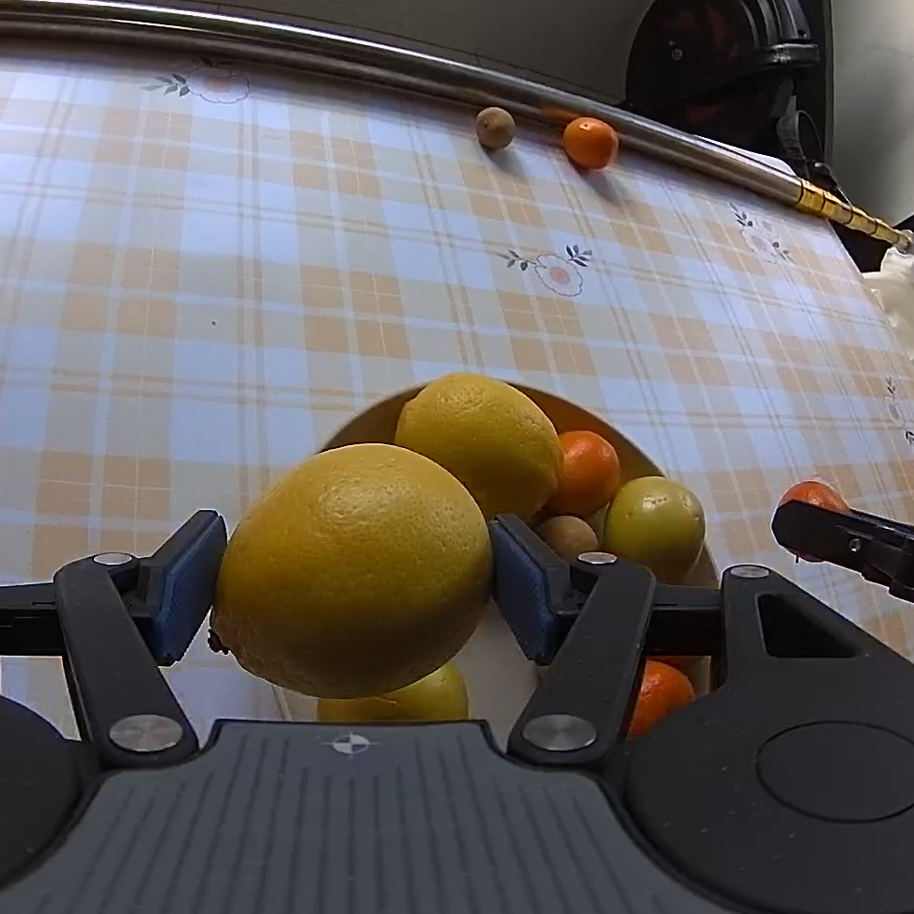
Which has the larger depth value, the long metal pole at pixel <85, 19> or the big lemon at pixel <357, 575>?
long metal pole
